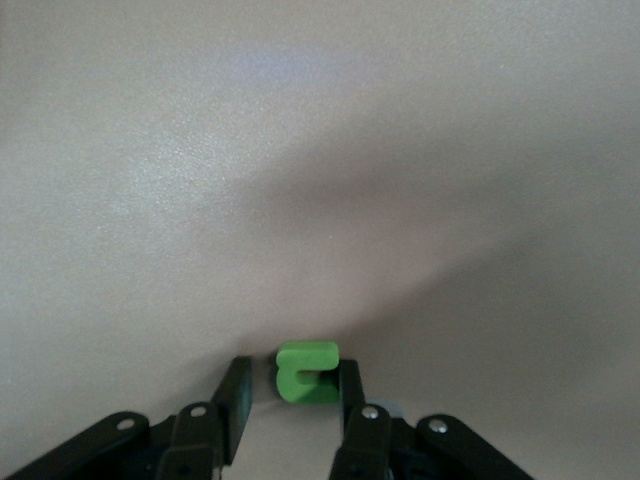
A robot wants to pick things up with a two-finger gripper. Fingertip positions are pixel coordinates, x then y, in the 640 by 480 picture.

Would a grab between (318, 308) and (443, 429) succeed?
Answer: No

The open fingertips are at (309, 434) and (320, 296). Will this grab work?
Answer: Yes

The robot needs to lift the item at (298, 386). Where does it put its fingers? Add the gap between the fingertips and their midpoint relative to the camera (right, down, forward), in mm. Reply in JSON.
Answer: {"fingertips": [[250, 366], [365, 368]], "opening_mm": 46, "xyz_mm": [-6, 50, 154]}

